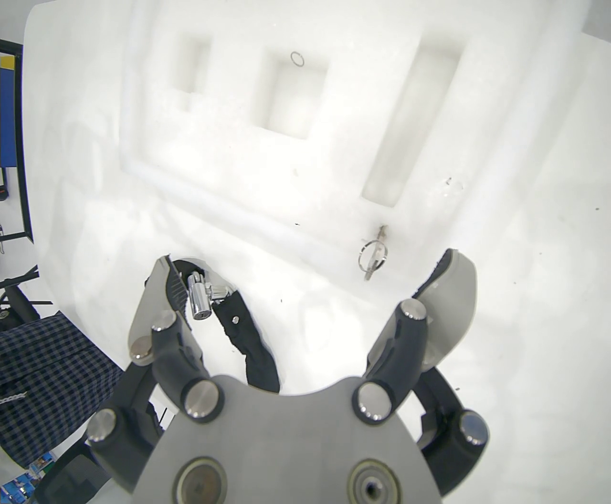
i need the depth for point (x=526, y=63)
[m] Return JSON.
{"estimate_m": 0.102}
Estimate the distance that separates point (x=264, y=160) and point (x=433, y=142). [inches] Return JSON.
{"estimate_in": 4.5}
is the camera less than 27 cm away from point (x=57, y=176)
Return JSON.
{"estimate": false}
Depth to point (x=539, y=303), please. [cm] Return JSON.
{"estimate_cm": 15.2}
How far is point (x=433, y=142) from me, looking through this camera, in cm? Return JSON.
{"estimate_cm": 13.1}
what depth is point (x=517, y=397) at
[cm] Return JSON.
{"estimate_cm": 17.1}
